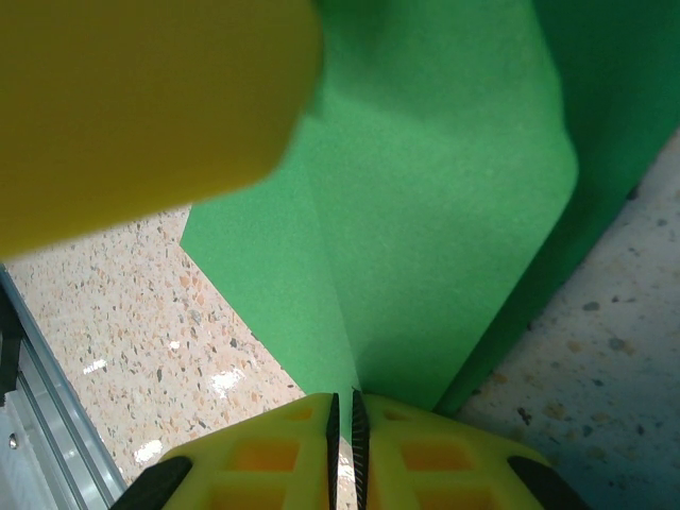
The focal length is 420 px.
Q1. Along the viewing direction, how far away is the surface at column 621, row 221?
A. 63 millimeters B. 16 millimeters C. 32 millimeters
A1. A. 63 millimeters

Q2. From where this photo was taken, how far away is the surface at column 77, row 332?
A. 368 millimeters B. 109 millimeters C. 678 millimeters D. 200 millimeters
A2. D. 200 millimeters

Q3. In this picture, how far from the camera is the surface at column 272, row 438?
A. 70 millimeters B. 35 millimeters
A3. A. 70 millimeters

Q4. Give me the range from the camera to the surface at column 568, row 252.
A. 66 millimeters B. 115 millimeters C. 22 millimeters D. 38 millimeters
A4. A. 66 millimeters

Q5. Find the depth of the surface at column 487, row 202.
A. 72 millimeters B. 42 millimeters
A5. A. 72 millimeters

